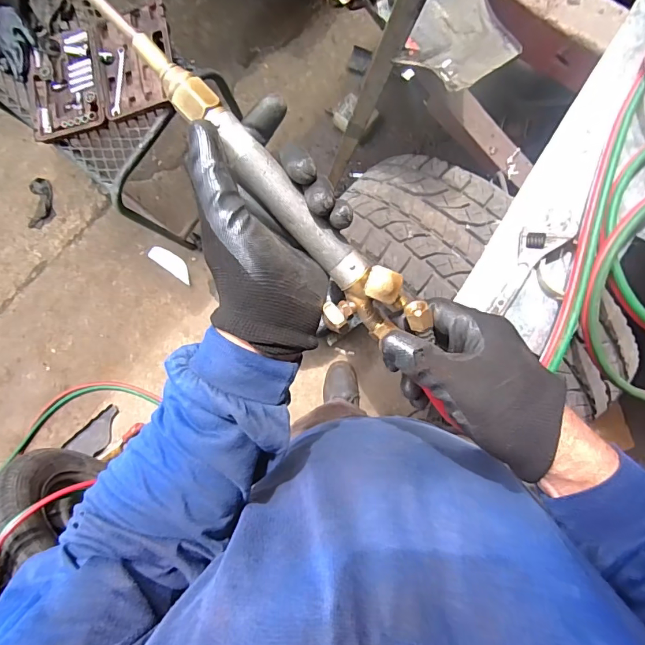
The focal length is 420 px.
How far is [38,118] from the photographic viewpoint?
1105mm

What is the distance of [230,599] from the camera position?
0.212m

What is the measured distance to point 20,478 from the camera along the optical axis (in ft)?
3.525

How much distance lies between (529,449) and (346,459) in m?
0.148

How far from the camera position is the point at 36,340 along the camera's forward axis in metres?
1.657

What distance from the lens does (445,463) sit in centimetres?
35.7

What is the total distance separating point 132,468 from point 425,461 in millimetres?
230

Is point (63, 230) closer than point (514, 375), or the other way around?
point (514, 375)

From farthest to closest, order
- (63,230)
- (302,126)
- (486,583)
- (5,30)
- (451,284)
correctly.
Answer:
1. (63,230)
2. (302,126)
3. (5,30)
4. (451,284)
5. (486,583)

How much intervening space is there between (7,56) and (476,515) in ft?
4.903

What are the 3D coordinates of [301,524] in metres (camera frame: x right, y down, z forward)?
(-0.015, 0.142, 0.297)

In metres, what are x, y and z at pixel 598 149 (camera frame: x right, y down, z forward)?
(0.416, -0.262, 0.648)

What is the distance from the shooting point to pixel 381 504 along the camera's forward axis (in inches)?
11.50

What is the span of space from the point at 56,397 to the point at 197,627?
173.6 cm

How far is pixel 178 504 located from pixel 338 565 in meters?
0.127

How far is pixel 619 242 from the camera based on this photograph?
60.3 centimetres

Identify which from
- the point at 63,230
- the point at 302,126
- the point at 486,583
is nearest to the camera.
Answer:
the point at 486,583

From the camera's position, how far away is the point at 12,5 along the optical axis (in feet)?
3.504

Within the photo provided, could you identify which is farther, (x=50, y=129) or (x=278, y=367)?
(x=50, y=129)

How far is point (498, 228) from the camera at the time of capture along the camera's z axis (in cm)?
67.2

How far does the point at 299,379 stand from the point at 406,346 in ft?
3.892

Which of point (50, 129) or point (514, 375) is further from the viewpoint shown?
point (50, 129)

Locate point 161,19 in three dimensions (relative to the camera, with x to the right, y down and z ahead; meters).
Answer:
(-0.403, -0.759, 1.051)
